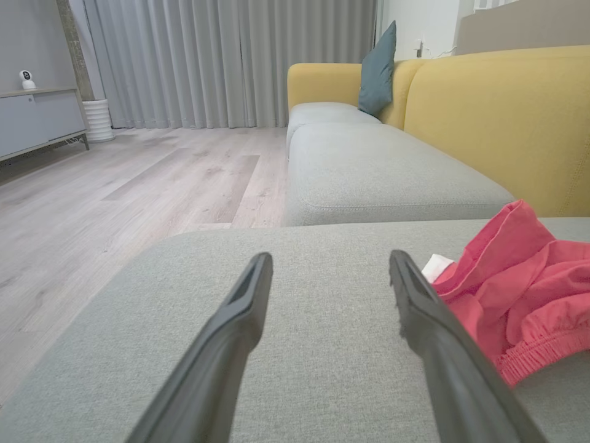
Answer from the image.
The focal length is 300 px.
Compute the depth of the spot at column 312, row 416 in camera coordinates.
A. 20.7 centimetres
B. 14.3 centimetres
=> A. 20.7 centimetres
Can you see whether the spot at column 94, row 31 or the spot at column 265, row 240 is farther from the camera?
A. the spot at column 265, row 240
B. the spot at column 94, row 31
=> B. the spot at column 94, row 31
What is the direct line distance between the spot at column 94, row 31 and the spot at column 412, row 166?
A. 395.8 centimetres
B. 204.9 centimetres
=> A. 395.8 centimetres
